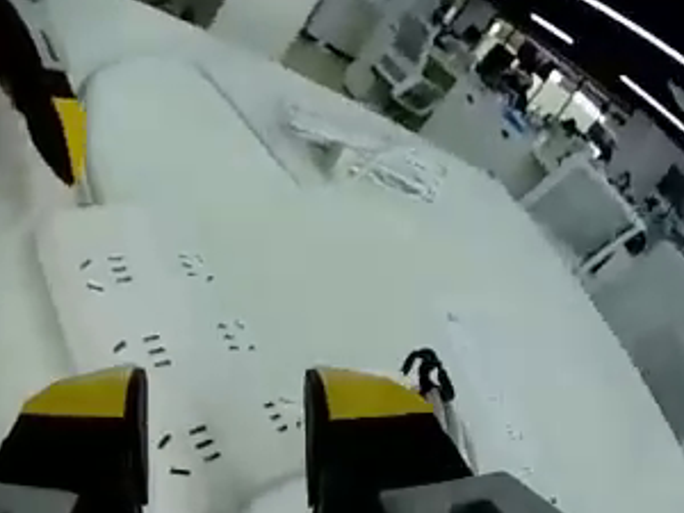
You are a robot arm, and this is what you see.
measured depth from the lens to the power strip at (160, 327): 0.199 meters
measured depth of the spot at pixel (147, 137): 0.348 meters
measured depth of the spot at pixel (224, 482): 0.169 meters
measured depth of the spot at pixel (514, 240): 0.804 meters
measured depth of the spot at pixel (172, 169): 0.341 meters
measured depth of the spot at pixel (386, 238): 0.486 meters
